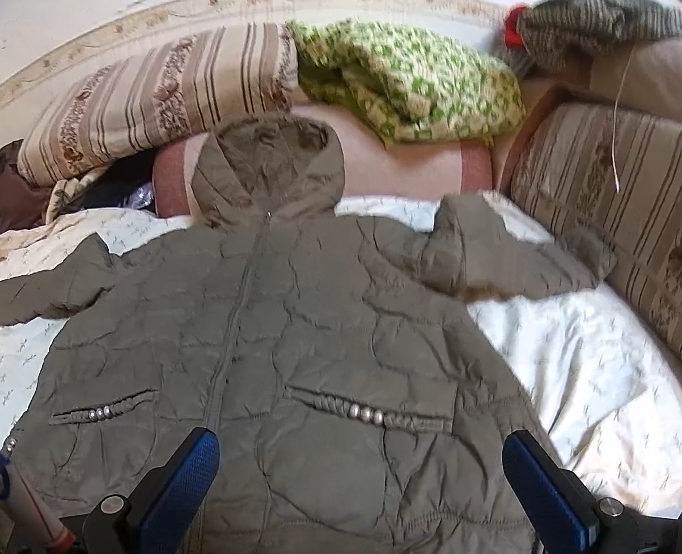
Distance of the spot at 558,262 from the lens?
0.503 m
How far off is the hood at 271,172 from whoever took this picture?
0.679 m
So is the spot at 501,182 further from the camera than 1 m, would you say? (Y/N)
N
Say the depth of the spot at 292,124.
0.660 m
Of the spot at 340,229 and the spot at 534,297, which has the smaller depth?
the spot at 534,297
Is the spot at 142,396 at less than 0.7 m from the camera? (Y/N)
Y
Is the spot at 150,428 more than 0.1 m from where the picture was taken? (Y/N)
Y
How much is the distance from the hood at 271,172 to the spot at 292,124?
0.109 m
